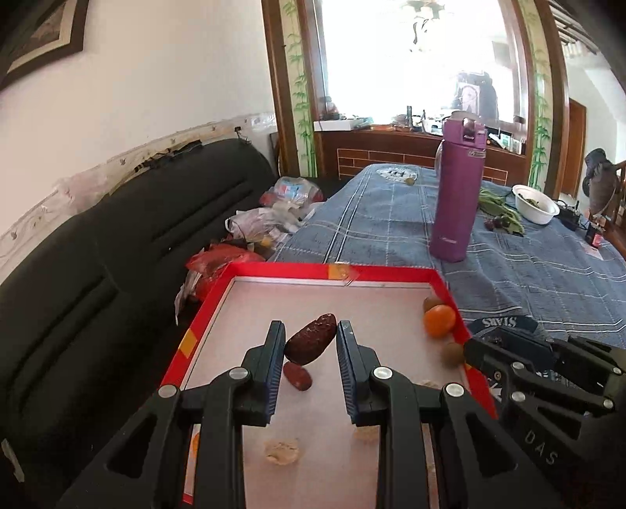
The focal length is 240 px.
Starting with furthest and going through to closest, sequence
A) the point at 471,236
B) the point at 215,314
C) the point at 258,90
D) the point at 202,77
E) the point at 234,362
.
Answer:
1. the point at 258,90
2. the point at 202,77
3. the point at 471,236
4. the point at 215,314
5. the point at 234,362

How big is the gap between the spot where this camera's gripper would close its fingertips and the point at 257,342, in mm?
115

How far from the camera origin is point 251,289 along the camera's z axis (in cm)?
28.9

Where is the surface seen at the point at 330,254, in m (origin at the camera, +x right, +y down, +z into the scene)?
(0.028, -0.016, 0.350)

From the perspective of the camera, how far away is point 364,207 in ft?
1.570

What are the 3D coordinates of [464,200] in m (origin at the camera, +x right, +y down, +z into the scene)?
(0.204, -0.085, 0.264)

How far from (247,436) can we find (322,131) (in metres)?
1.369

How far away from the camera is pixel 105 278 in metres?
0.562

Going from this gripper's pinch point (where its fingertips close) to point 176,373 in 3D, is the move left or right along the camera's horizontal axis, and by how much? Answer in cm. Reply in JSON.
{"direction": "left", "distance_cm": 11.6}

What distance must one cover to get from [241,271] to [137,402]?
0.588 meters

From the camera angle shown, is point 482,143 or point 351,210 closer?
point 482,143

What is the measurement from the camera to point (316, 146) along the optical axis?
1306 mm

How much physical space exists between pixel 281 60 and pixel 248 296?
1.551 m

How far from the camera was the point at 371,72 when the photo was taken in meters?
1.051

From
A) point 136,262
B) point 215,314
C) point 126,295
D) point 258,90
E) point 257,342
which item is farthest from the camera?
point 258,90

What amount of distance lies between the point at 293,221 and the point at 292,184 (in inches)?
8.77

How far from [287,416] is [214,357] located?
0.300 ft

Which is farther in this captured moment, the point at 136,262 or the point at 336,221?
the point at 136,262

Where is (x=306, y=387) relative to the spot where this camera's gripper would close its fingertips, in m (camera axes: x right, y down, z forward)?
(-0.003, 0.061, 0.043)

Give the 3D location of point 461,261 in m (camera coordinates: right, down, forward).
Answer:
(0.230, -0.006, 0.318)

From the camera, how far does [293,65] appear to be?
1.134 meters

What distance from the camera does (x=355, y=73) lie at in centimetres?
110.0

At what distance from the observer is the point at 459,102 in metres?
0.909

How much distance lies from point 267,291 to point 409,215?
0.320m

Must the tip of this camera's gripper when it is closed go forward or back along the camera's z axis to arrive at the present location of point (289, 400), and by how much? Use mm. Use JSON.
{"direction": "forward", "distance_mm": 42}

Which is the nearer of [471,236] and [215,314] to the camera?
[215,314]

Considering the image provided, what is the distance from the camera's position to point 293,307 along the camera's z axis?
0.861ft
